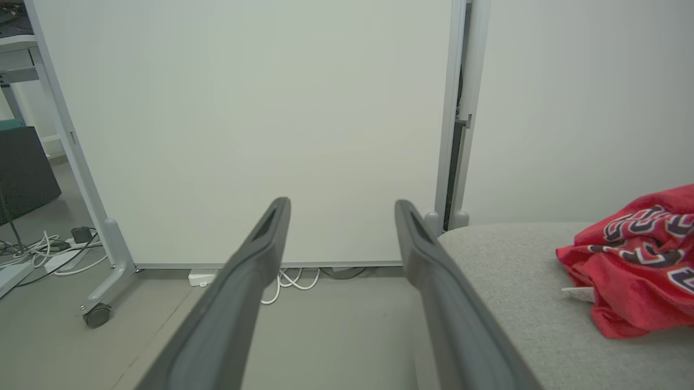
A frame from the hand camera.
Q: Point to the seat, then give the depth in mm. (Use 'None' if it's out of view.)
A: (514, 282), 319 mm
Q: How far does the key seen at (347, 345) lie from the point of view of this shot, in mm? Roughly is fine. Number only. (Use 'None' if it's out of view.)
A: None
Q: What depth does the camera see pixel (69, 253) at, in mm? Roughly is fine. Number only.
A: 1022
